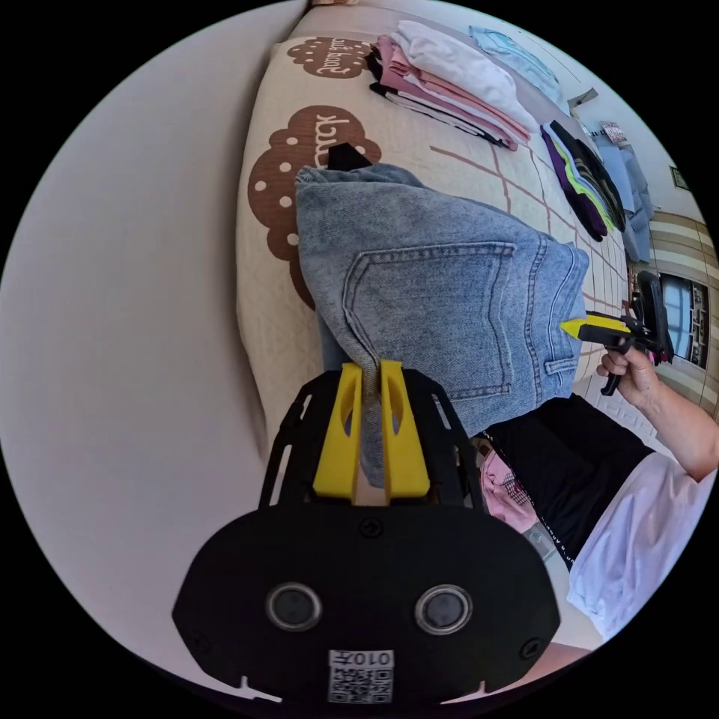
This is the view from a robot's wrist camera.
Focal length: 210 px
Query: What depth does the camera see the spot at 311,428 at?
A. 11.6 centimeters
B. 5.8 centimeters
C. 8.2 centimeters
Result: C
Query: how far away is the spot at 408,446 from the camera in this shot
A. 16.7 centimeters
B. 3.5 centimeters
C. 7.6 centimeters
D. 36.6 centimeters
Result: C
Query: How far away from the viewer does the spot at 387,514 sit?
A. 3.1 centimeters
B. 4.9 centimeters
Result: B
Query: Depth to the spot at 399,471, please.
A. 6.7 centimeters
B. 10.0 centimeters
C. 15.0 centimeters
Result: A
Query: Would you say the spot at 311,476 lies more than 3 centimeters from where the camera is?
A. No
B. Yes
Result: B
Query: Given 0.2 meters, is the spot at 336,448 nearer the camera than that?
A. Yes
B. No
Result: A
